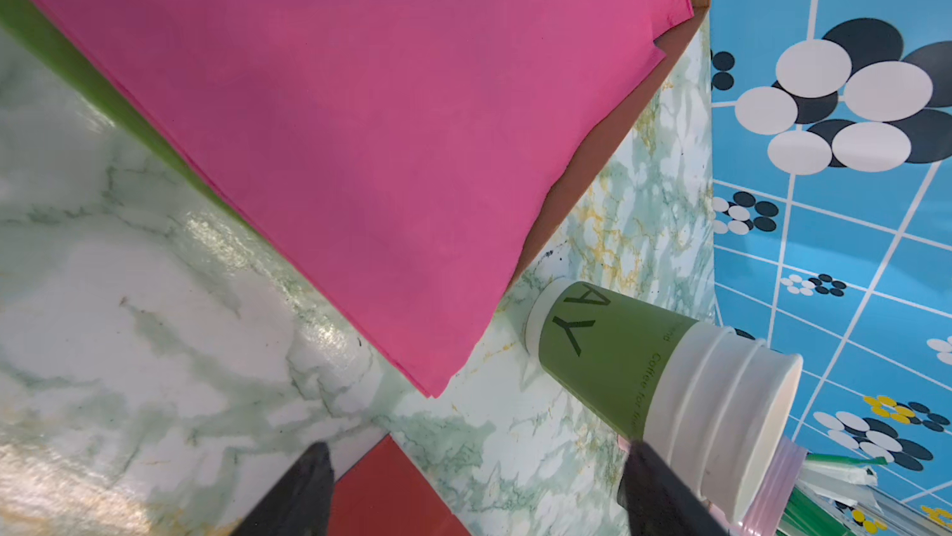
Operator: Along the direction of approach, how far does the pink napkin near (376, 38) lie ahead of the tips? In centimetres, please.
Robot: 5.5
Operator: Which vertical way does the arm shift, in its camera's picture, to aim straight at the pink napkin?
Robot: up
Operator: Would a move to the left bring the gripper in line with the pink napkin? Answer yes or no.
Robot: yes
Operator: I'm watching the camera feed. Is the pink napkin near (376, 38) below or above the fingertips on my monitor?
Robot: above
